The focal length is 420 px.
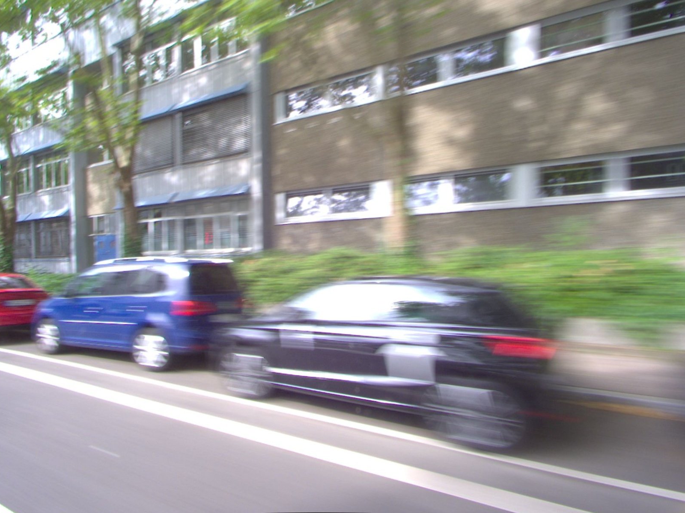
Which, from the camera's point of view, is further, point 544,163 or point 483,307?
point 544,163

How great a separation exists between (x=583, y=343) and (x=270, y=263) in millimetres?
6961

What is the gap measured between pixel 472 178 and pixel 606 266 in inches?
272

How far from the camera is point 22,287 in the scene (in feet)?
28.3

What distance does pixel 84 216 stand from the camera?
22468mm

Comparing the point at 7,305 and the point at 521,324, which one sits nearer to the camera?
the point at 521,324

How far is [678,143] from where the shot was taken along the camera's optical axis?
10.6m

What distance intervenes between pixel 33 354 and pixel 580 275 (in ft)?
30.7

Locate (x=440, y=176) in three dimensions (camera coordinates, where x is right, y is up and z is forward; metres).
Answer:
(3.09, 2.45, 13.56)

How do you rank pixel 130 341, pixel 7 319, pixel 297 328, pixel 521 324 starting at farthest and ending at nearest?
pixel 7 319, pixel 130 341, pixel 297 328, pixel 521 324

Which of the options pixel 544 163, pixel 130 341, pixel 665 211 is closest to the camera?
pixel 130 341

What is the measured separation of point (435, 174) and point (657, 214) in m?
5.71

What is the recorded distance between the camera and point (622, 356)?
6444mm

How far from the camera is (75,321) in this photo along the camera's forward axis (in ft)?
22.3

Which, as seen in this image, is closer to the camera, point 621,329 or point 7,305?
point 621,329

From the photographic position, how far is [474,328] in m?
3.64

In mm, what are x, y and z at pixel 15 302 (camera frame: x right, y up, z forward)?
(-6780, -911, 8290)

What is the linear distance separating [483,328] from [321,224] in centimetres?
1200

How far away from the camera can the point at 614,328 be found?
6564 mm

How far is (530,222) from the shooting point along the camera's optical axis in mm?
12123

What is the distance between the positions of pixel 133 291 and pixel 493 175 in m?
10.7

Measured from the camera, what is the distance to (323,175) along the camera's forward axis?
15324 mm

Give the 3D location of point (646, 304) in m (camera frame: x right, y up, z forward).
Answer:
(4.56, -0.70, 6.61)
